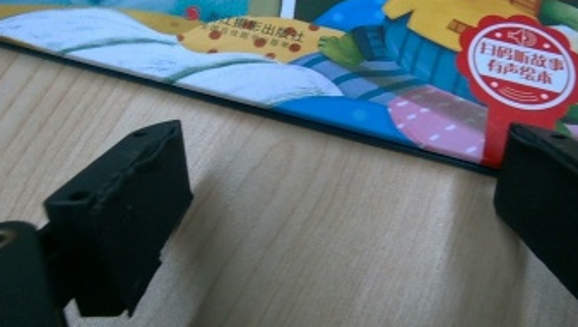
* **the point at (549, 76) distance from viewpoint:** 11 cm
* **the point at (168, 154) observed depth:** 8 cm
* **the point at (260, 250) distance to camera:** 10 cm
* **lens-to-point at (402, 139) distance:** 10 cm
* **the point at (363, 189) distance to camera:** 10 cm
